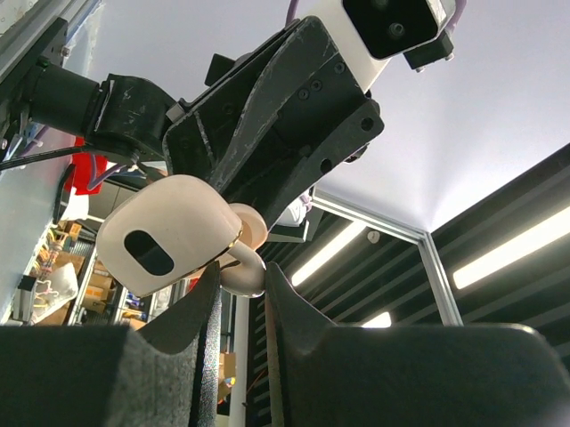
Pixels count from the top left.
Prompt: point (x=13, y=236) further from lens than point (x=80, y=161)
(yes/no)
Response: No

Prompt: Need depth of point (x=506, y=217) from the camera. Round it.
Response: Roughly 2.3 m from the viewpoint.

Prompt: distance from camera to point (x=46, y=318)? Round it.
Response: That's 3.2 m.

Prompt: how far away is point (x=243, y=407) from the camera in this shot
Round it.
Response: Roughly 4.3 m from the viewpoint.

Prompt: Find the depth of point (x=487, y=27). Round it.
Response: Around 0.7 m.

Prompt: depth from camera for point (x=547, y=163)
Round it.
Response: It's 2.1 m away.

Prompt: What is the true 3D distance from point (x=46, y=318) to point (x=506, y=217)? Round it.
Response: My estimate is 3.6 m.

